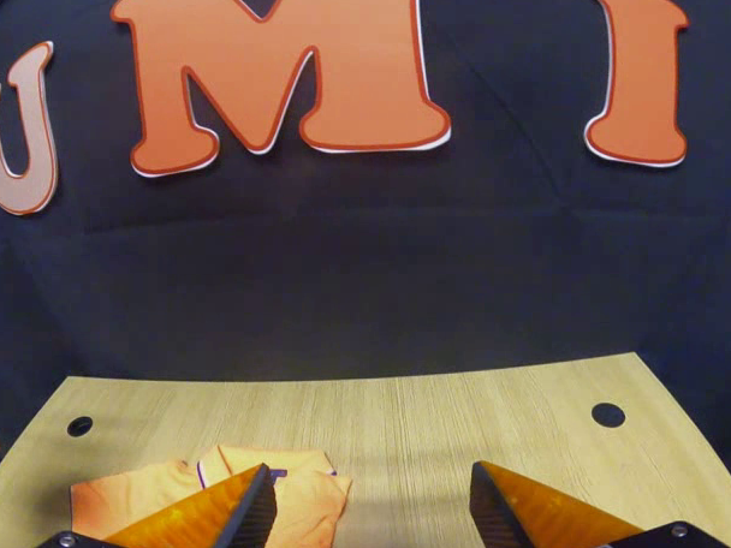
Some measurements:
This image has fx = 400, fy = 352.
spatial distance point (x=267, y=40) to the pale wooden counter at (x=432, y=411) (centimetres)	52.9
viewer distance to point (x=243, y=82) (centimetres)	31.5
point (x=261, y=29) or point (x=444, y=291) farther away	point (x=444, y=291)
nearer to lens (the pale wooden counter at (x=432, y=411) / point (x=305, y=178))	point (x=305, y=178)
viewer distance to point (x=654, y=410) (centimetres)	40.3
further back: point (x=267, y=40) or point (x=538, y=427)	point (x=538, y=427)
